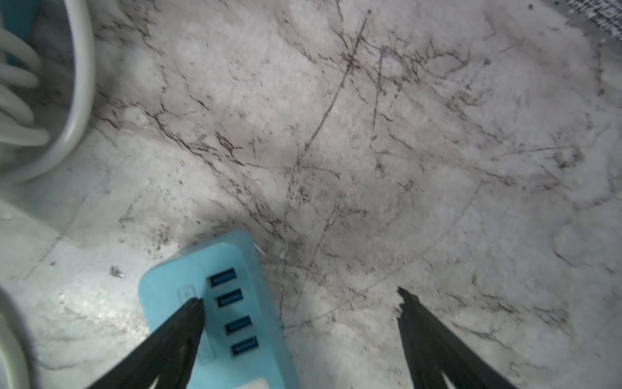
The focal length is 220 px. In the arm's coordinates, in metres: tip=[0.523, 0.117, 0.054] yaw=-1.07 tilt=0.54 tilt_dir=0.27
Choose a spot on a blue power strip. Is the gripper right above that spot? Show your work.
Blue power strip: pixel (243, 354)
Where the gripper would land: (303, 283)
Error right in the image ~ -0.031 m
Error up in the image ~ -0.019 m
Image right, in the arm's axes = (cos(yaw), sin(yaw)) = (cos(-1.07), sin(-1.07)) = (0.480, -0.877)
Image up, in the arm's axes = (-sin(yaw), cos(yaw)) = (0.877, 0.480)
Move = error right * image right + error up * image up = -0.031 * (0.480, -0.877) + (-0.019) * (0.877, 0.480) = (-0.032, 0.018) m
Target = tip + move = (0.523, 0.117) + (-0.032, 0.018) = (0.491, 0.135) m
Distance to move = sqrt((-0.032)**2 + 0.018**2) = 0.037 m
Lined up (within 0.02 m)? 0.037 >= 0.02, so no
